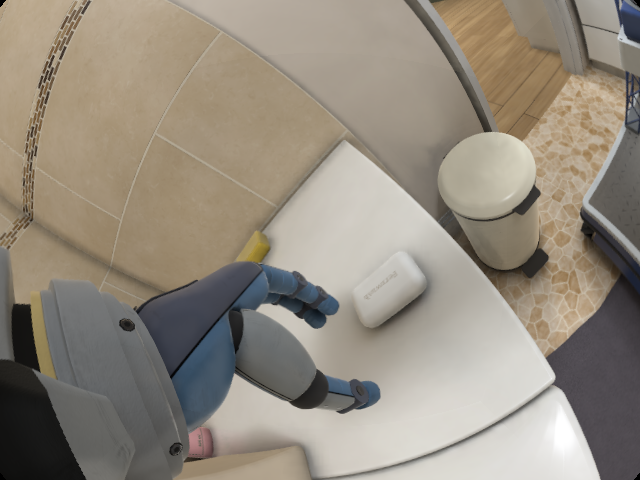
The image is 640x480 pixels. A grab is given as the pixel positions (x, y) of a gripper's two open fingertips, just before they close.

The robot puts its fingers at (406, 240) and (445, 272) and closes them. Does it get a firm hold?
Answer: No

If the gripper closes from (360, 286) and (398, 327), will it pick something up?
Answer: Yes

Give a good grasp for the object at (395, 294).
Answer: [[364, 276], [395, 335]]

